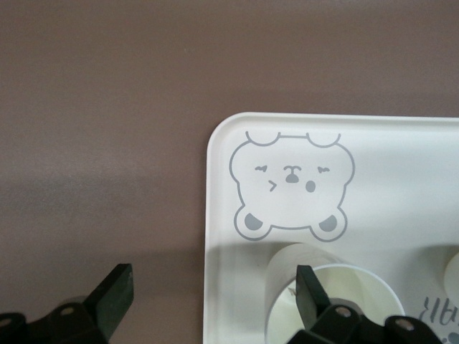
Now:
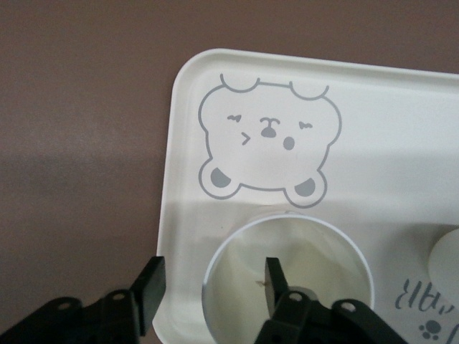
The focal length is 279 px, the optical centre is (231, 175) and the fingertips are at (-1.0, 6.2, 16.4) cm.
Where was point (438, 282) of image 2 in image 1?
[454, 298]
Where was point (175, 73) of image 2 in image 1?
[206, 133]
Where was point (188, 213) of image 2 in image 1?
[228, 255]
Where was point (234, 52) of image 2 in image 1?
[259, 114]
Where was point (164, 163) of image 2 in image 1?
[204, 213]
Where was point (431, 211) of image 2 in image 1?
[441, 236]
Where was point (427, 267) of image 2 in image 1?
[443, 285]
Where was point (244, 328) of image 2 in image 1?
out of view
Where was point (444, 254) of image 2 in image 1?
[456, 272]
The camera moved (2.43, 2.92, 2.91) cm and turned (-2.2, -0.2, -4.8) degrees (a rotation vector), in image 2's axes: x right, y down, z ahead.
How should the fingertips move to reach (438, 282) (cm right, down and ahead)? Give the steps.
Match in image 1: (454, 298)
Lens distortion: small
Corrected for the turn = (454, 298) rotated by (2.2, 0.2, 4.8) degrees = (441, 304)
Disparity in y = 304 − 282 = 22 px
Pixels from centre = 304 − 175 = 129 px
Depth = (focal length × move down − pixels from centre × move ahead) / disparity = (279 × 2.92 − 129 × 2.91) / 22 = (814.68 − 375.39) / 22 = 439.29 / 22 = 20.0 cm
Right of the camera ≈ 15.0 cm
Down from the camera ≈ 7.8 cm
From the fingertips = (right, down, depth) − fingertips = (15.0, 7.8, 20.0) − (-1.0, 6.2, 16.4) = (16.0, 1.6, 3.6) cm
Would the fingertips close on that exact spot? no
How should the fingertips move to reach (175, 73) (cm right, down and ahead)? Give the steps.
Match in image 1: (206, 133)
Lens distortion: small
Corrected for the turn = (206, 133) rotated by (2.2, 0.2, 4.8) degrees = (211, 120)
Disparity in y = 120 − 73 = 47 px
Pixels from centre = 120 − 175 = -55 px
Depth = (focal length × move down − pixels from centre × move ahead) / disparity = (279 × 2.92 − (-55) × 2.91) / 47 = (814.68 − (-160.05)) / 47 = 974.73 / 47 = 20.7 cm
Right of the camera = (x − centre x) × depth / focal length = (175 − 231) × 20.7 / 279 = -4.2 cm
Down from the camera = (y − centre y) × depth / focal length = (73 − 175) × 20.7 / 279 = -7.6 cm
From the fingertips = (right, down, depth) − fingertips = (-4.2, -7.6, 20.7) − (-1.0, 6.2, 16.4) = (-3.2, -13.8, 4.3) cm
Would the fingertips close on that exact spot? no
